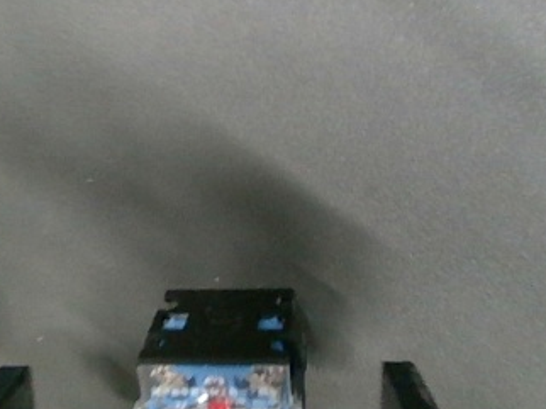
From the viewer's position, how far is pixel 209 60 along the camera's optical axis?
138 mm

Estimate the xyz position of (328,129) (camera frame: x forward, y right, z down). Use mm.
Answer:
(144, 12, -16)

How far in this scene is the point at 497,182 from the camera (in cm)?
14.7

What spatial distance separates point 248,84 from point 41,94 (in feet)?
0.153

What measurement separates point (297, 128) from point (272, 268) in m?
0.036

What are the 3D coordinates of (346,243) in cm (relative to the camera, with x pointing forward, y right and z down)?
(15.6, 1.7, 0.9)

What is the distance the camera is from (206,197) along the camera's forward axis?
15.3 cm

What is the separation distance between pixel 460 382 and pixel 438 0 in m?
0.096

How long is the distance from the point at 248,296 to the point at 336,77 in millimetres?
53

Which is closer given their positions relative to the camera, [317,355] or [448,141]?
[448,141]

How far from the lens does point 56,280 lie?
166 mm

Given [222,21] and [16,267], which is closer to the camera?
[222,21]

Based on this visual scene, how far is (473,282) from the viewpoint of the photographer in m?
0.158

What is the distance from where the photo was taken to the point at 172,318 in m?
0.146

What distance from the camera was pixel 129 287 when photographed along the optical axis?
165mm

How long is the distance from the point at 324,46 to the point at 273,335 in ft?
0.199

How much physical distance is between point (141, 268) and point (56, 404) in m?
0.053

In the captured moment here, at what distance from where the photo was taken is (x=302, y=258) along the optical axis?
158mm

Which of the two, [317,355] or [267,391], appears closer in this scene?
[267,391]

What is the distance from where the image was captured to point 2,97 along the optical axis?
14.5cm

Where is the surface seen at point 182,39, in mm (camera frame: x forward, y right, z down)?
(137, -19, -35)
